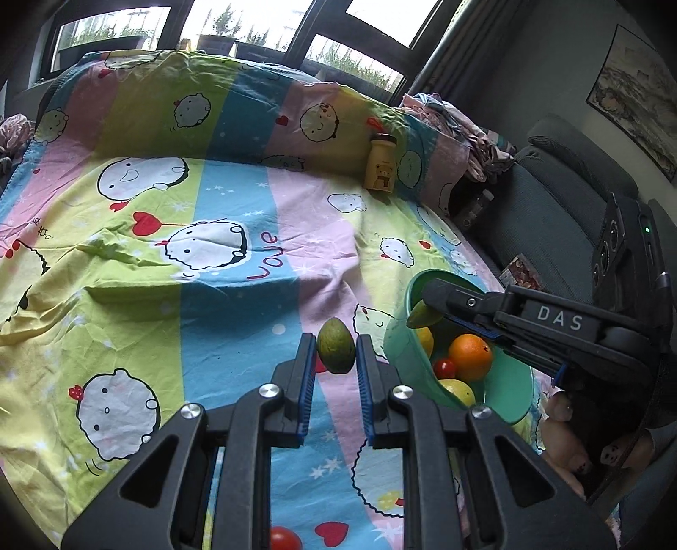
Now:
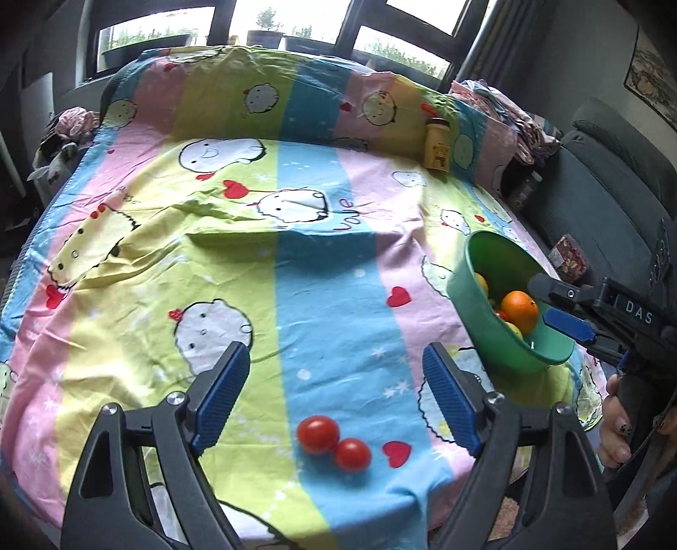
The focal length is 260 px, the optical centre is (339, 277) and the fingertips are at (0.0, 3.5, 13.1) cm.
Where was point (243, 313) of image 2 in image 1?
[148, 385]
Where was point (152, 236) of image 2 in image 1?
[58, 285]
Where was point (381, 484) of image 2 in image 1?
out of view
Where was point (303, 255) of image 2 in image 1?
[210, 312]
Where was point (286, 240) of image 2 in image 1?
[190, 295]
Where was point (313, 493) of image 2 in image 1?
out of view
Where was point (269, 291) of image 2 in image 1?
[174, 356]
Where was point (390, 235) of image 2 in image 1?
[316, 281]
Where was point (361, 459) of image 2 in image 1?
[290, 547]
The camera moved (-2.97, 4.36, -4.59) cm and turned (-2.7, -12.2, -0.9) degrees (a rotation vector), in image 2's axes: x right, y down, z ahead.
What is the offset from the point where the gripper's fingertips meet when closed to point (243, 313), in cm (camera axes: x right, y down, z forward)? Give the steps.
In image 1: (148, 385)
Lens distortion: too large to triangulate
Depth by eye ≈ 23.5 cm
Right of the camera ≈ -9.1 cm
Down from the camera ≈ 3.5 cm
Offset = (right, down, depth) - fingertips = (-9.1, 3.5, 23.5) - (0.0, 3.5, 13.1) = (-9.1, 0.0, 10.4) cm
Between the fingers? no
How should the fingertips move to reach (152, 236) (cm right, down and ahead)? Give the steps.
In image 1: (58, 285)
Lens distortion: too large to triangulate
Depth by eye ≈ 24.3 cm
Right of the camera ≈ -21.7 cm
Down from the camera ≈ -4.7 cm
Offset = (right, down, depth) - fingertips = (-21.7, -4.7, 24.3) - (0.0, 3.5, 13.1) = (-21.7, -8.2, 11.2) cm
Between the fingers? no
